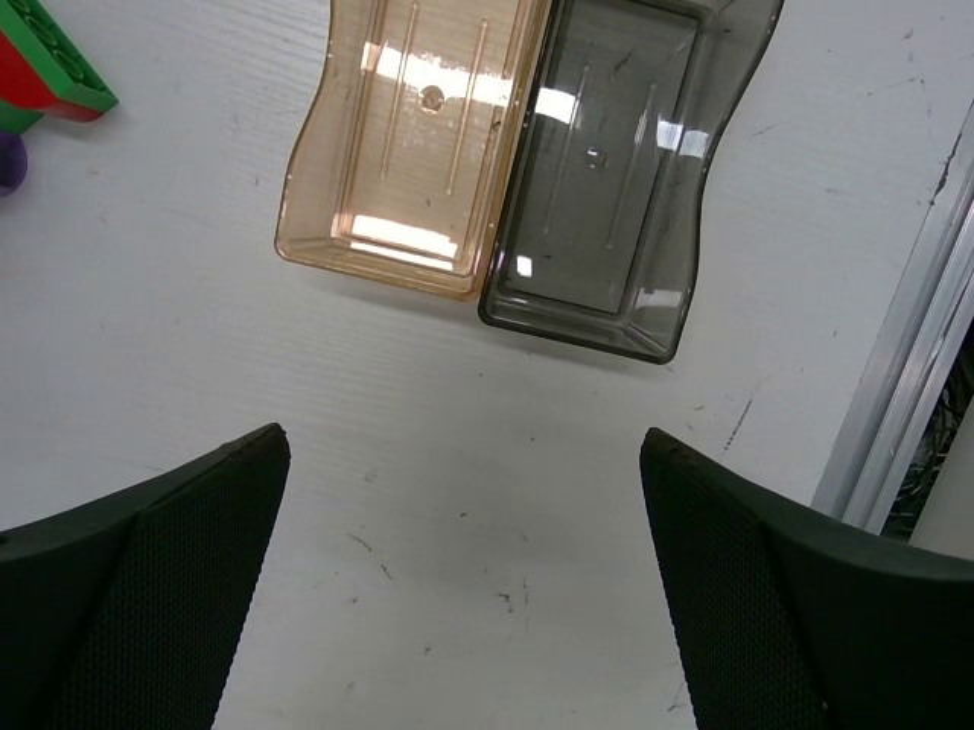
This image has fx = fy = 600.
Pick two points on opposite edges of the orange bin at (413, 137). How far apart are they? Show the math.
Actual size: about 8.0 cm
Opposite edges: (311, 105), (513, 153)
Apparent size = sqrt((513 - 311)^2 + (153 - 105)^2) = 208 px
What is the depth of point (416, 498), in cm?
32.0
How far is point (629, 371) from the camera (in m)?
0.31
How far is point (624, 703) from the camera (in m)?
0.35
